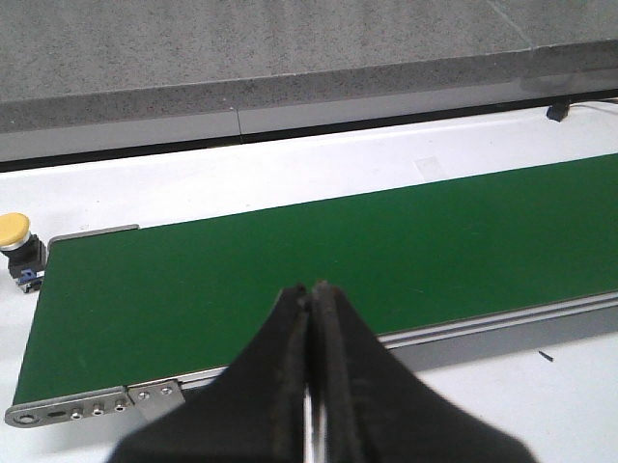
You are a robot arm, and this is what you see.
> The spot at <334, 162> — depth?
59.1 cm from the camera.
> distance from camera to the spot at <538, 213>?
It's about 42.5 cm away.
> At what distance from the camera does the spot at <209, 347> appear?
Estimated at 34.4 cm.
